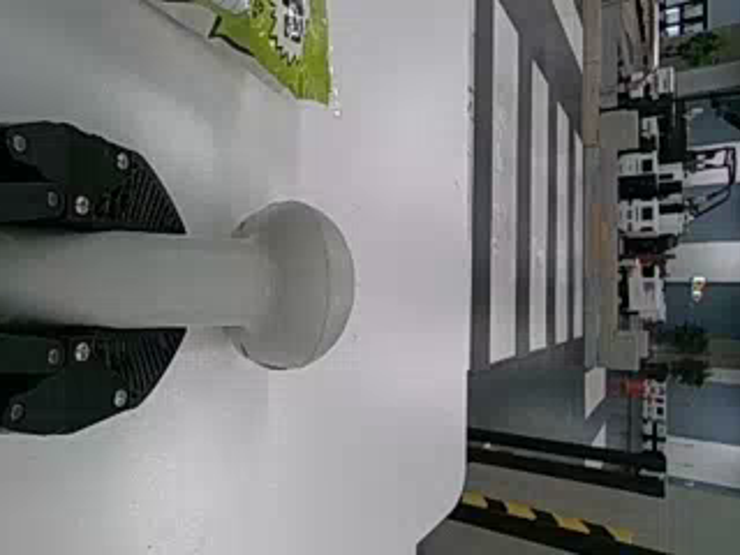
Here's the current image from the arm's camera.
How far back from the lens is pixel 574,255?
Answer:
Approximately 5.50 m.
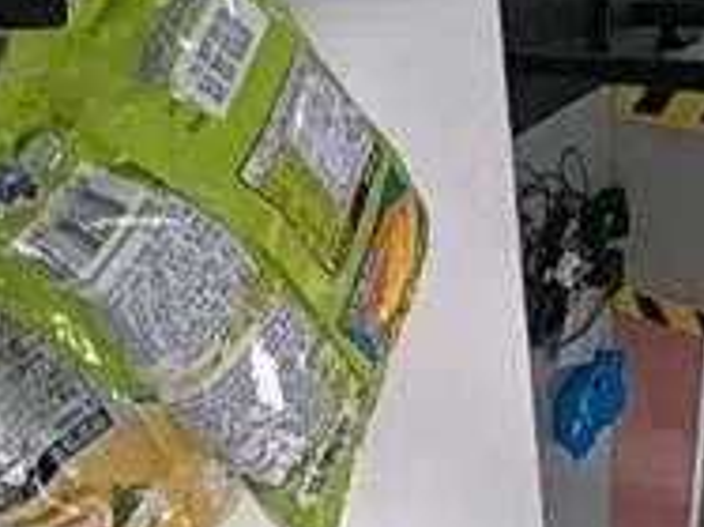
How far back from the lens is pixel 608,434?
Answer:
Approximately 2.75 m.
